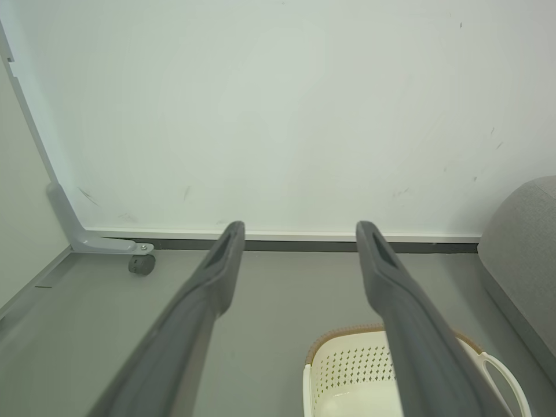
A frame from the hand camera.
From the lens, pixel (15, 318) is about 25.0 inches away.
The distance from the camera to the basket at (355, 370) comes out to 19.6 inches.
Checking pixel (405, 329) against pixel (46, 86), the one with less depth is pixel (405, 329).
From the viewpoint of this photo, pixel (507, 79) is 23.1 inches away.
